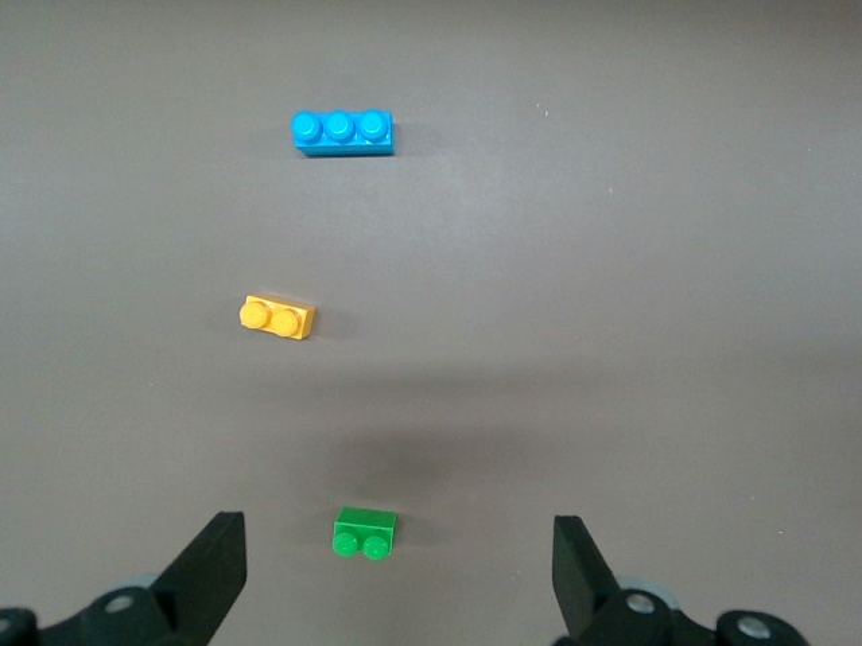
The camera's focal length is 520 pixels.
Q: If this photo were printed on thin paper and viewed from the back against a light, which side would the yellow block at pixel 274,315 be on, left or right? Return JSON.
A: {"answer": "right"}
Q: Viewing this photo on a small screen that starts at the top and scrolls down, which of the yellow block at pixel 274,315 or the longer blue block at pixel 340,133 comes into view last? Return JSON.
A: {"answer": "the yellow block"}
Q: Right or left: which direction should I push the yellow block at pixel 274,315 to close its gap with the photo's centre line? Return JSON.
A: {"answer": "right"}
